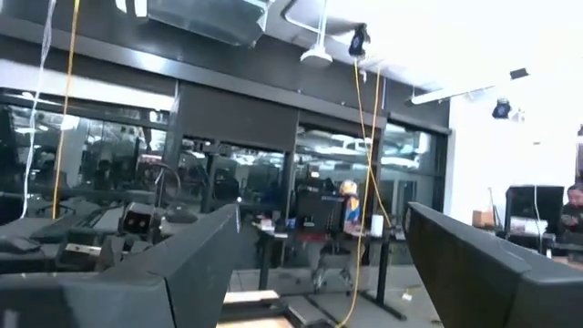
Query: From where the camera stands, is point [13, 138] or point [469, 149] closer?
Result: Point [13, 138].
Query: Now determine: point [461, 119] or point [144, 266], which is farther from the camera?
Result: Point [461, 119].
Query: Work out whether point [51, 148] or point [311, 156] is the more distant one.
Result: Point [311, 156].
